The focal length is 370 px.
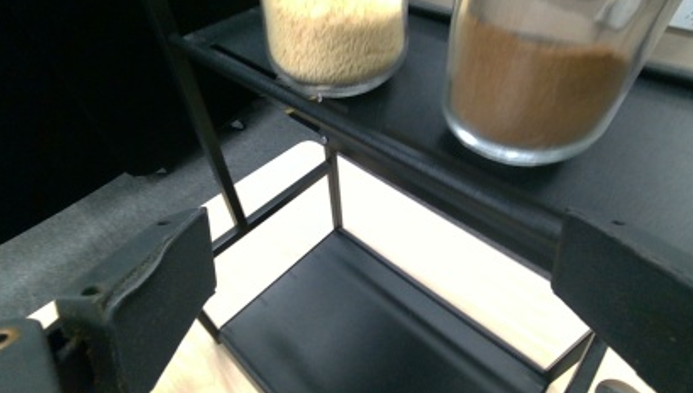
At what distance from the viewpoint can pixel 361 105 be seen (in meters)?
0.168

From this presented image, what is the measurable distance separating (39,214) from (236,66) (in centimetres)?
140.1

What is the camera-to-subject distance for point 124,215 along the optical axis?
54.23 inches

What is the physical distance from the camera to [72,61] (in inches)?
40.33

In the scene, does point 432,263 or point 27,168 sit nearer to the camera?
point 432,263

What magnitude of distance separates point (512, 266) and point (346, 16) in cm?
39.3

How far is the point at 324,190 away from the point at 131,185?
124.4 centimetres

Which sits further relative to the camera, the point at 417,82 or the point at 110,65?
the point at 110,65

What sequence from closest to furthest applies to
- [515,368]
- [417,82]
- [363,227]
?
1. [417,82]
2. [515,368]
3. [363,227]

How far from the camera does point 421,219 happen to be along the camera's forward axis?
20.14 inches

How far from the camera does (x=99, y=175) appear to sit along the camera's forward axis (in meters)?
1.277

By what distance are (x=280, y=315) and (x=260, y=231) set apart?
0.136 m

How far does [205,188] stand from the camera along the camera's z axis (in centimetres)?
147.1

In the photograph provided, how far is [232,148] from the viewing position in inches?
62.41

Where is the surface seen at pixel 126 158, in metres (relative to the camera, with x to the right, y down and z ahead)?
(-0.765, -0.133, 1.282)

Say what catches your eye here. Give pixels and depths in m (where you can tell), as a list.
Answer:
- brown jar [541,75]
- yellow jar [334,38]: 0.153 m

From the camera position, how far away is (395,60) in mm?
176

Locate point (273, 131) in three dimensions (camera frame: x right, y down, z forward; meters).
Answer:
(-0.328, -0.295, 1.669)
